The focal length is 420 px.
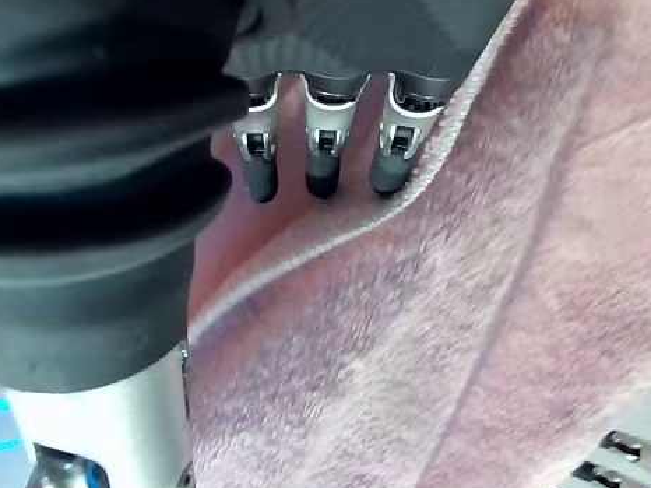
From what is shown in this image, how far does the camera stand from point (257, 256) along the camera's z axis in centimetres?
14.6

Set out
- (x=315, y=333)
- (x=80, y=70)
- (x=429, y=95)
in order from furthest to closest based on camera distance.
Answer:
1. (x=315, y=333)
2. (x=429, y=95)
3. (x=80, y=70)

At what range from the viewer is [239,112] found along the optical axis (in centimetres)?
6.8

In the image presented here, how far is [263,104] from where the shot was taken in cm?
12.2

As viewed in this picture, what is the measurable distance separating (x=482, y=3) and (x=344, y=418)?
144 millimetres

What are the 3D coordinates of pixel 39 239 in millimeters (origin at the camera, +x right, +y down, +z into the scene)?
(-37, 0, 53)

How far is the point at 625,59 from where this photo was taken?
0.18 meters

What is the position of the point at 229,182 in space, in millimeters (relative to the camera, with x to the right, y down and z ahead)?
(-17, -11, 73)

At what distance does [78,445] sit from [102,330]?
0.085ft

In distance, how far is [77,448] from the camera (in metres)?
0.08

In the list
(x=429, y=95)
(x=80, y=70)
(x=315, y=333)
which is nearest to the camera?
(x=80, y=70)

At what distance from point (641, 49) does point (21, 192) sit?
8.89 inches

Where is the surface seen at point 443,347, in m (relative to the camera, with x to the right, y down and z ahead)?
(0.046, 0.041, 0.169)

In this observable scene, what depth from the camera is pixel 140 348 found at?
73 mm

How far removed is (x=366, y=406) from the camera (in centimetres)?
16.5

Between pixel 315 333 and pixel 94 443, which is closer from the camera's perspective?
pixel 94 443

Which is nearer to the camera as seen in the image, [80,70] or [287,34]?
[80,70]

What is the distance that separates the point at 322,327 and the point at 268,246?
3.5 centimetres

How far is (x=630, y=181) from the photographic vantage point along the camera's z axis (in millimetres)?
180

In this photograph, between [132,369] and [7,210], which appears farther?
[132,369]

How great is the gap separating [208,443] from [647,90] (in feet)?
0.74

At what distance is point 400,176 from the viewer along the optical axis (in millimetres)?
139
